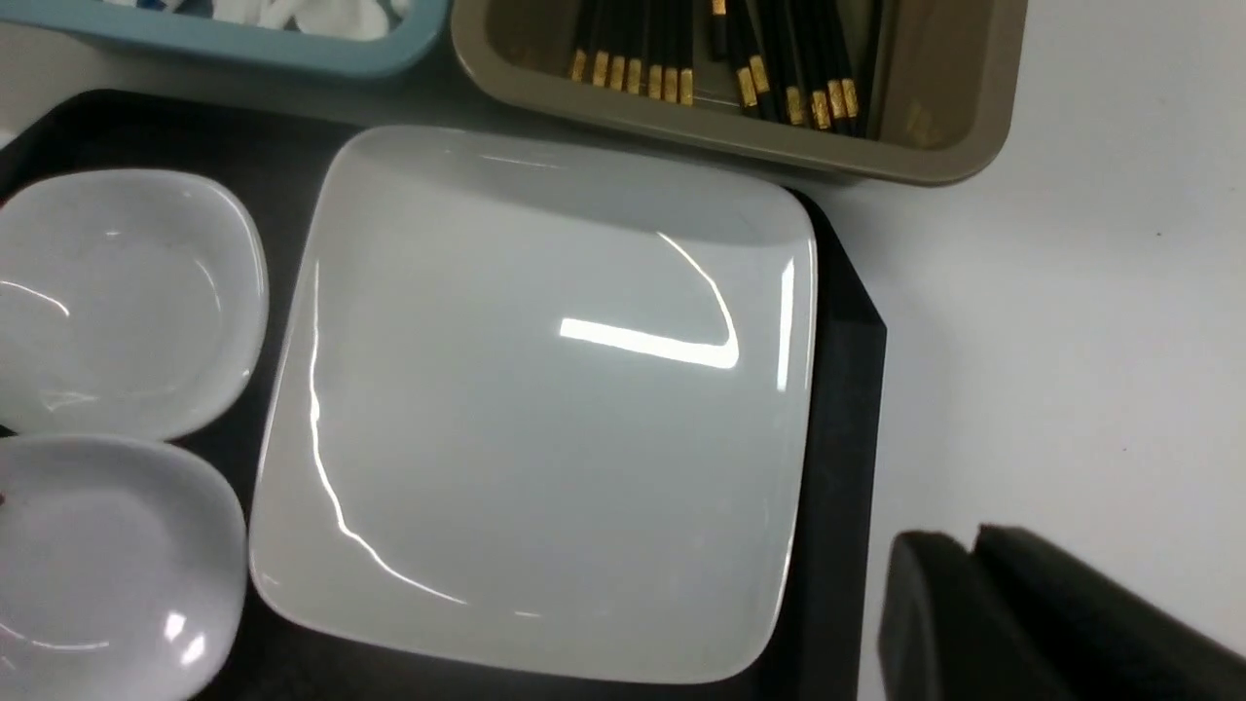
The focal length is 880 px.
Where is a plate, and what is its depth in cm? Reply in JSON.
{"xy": [530, 485], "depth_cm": 39.4}
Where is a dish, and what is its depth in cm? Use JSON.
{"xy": [131, 254], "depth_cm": 40.7}
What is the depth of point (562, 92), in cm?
34.9
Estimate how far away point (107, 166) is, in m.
0.420
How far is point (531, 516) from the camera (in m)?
0.392
